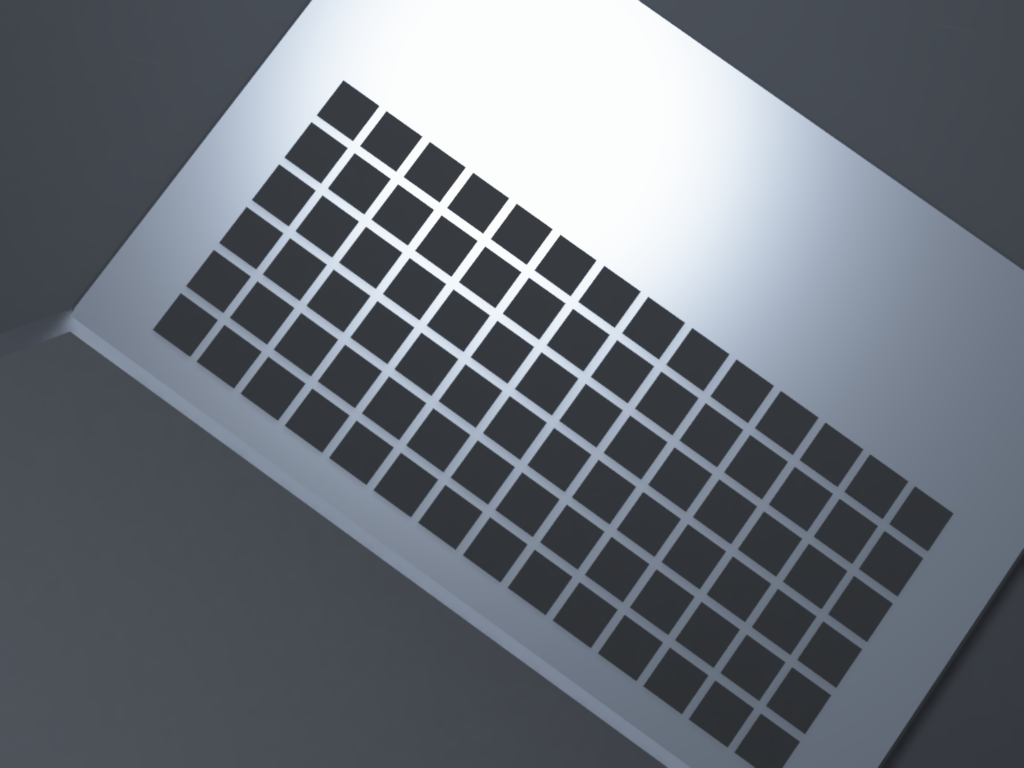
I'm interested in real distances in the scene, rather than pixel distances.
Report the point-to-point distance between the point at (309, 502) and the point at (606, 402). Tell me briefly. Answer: 10.8 cm or so.
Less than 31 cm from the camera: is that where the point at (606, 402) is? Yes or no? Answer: No
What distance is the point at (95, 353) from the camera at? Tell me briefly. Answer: Looks like 39.8 cm.
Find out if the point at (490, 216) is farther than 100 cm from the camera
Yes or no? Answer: No
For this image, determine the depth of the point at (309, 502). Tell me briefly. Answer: It's 39.9 cm away.
